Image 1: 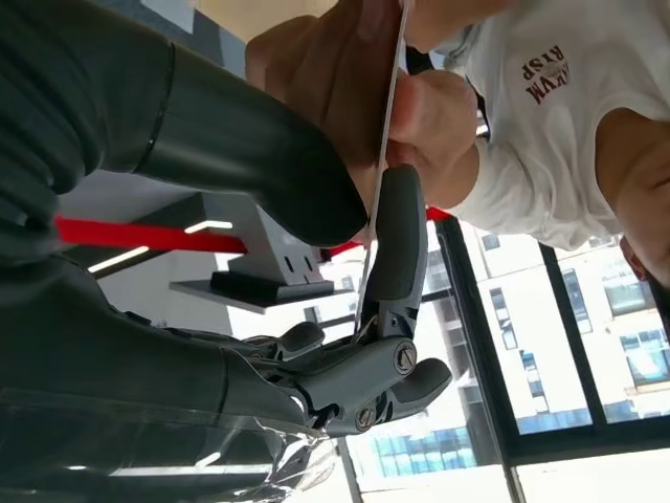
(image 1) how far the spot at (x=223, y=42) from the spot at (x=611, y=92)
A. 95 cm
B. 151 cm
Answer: A. 95 cm
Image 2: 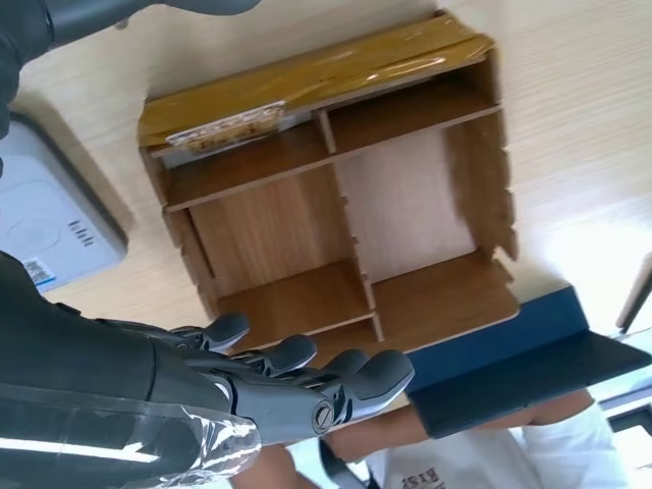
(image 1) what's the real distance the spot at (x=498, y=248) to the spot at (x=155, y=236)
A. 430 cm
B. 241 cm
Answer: B. 241 cm
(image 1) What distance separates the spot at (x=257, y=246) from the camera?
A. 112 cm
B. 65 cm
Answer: A. 112 cm
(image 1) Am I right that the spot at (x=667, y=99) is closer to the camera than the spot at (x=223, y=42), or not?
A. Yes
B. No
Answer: A. Yes
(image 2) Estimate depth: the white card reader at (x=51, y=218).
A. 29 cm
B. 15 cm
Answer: A. 29 cm
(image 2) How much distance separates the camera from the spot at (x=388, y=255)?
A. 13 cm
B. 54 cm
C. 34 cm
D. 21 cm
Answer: C. 34 cm
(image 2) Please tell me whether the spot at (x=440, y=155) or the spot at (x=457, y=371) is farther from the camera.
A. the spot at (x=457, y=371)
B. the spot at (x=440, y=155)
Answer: A. the spot at (x=457, y=371)
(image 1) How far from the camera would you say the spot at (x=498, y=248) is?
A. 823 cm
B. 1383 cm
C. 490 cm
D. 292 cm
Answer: D. 292 cm
